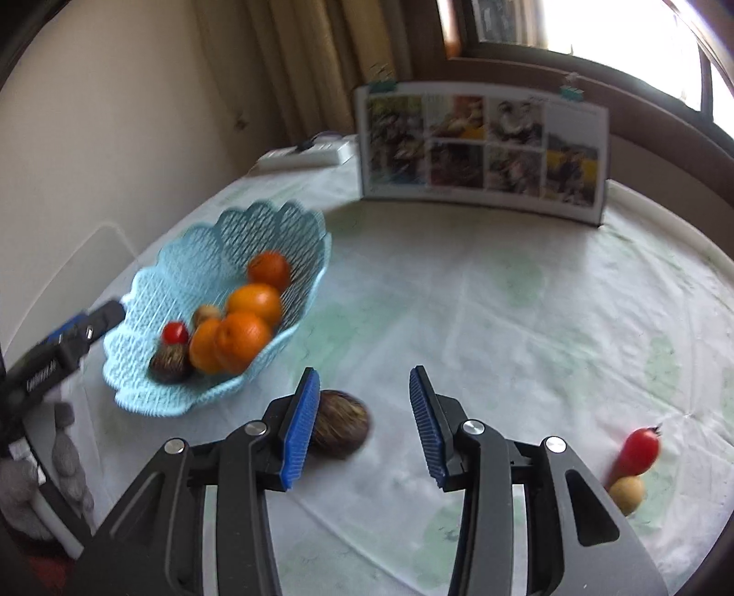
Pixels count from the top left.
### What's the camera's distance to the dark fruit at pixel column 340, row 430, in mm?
133mm.

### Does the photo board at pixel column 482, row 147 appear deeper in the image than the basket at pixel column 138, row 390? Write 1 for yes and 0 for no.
1

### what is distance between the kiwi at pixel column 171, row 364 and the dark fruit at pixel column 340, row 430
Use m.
0.14m.

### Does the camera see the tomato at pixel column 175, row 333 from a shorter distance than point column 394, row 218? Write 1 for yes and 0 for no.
1

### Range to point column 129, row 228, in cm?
53cm.

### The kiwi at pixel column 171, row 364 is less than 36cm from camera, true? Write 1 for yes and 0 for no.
1

